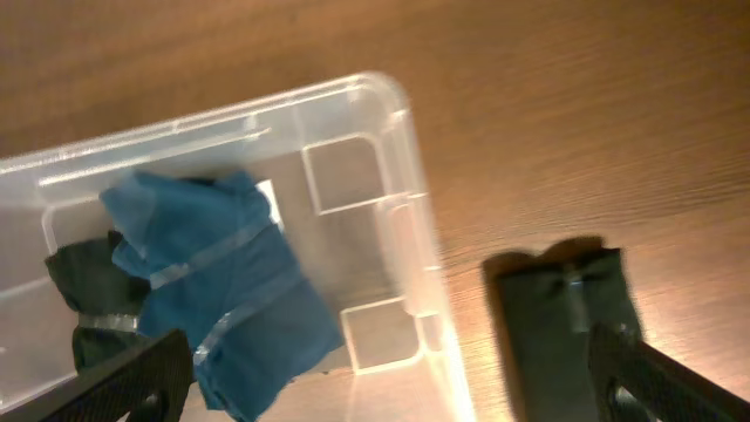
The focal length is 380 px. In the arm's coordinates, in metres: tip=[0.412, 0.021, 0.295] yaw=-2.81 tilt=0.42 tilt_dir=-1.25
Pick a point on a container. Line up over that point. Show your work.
Container: at (379, 251)
Spot straight below the gripper: (371, 240)
Gap right in the image ≈ 0.008 m
Gap up in the image ≈ -0.011 m
Image right, in the arm's axes = (cos(yaw), sin(yaw)) = (cos(-2.81), sin(-2.81)) = (-0.946, -0.326)
Image up, in the arm's axes = (-sin(yaw), cos(yaw)) = (0.326, -0.946)
Move = gap right * image right + gap up * image up = 0.008 * (-0.946, -0.326) + (-0.011) * (0.326, -0.946) = (-0.011, 0.008) m
New position = tip + move = (0.412, 0.021) + (-0.011, 0.008) = (0.401, 0.029) m
Distance to move = sqrt((-0.011)^2 + 0.008^2) = 0.014 m
Lined up before moving (within 0.02 m)? 0.014 < 0.02, so yes
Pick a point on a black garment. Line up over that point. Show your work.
Black garment: at (547, 322)
Spot straight below the gripper: (371, 240)
Gap right in the image ≈ 0.180 m
Gap up in the image ≈ -0.081 m
Image right, in the arm's axes = (cos(yaw), sin(yaw)) = (cos(-2.81), sin(-2.81)) = (-0.946, -0.326)
Image up, in the arm's axes = (-sin(yaw), cos(yaw)) = (0.326, -0.946)
Move = gap right * image right + gap up * image up = 0.180 * (-0.946, -0.326) + (-0.081) * (0.326, -0.946) = (-0.197, 0.018) m
New position = tip + move = (0.412, 0.021) + (-0.197, 0.018) = (0.215, 0.039) m
Distance to move = sqrt((-0.197)^2 + 0.018^2) = 0.198 m
Lined up before moving (within 0.02 m)? 0.198 >= 0.02, so no
